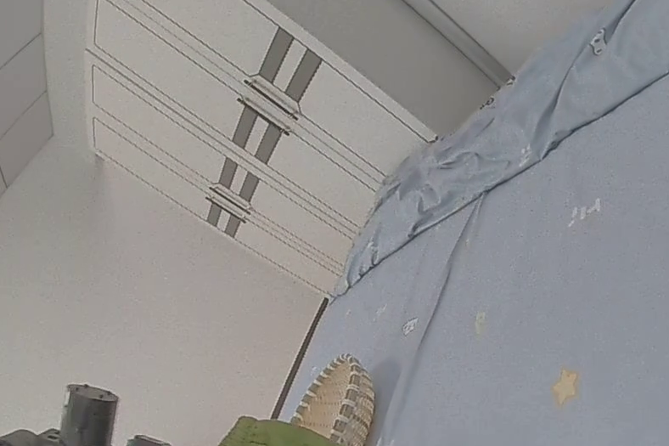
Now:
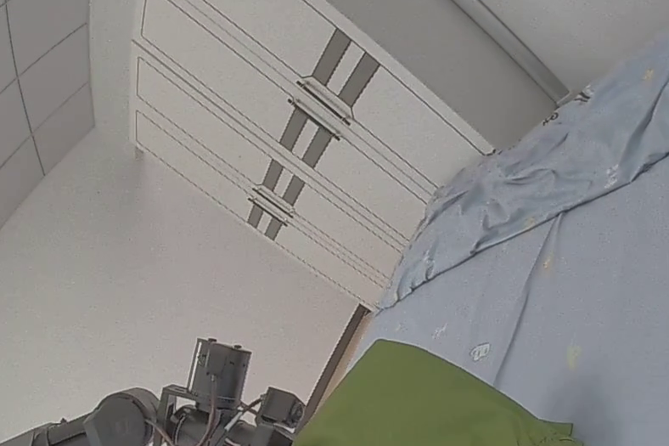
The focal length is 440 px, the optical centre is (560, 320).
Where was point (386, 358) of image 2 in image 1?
moved
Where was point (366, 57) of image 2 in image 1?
[308, 53]
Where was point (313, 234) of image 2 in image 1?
[270, 228]
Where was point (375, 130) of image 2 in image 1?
[322, 123]
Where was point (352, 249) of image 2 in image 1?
[310, 242]
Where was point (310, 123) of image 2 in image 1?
[260, 120]
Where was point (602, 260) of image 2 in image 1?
[510, 233]
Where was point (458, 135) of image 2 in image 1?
[401, 125]
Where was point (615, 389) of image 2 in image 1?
[508, 347]
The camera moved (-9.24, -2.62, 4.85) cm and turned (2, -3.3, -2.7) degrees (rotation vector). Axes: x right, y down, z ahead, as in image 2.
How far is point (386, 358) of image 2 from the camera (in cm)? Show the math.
Match in image 1: it moved, so can't triangulate
Estimated depth ≈ 41.0 cm
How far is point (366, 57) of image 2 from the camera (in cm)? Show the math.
Match in image 1: (308, 53)
Lens distortion: too large to triangulate
Estimated depth ≈ 119.7 cm
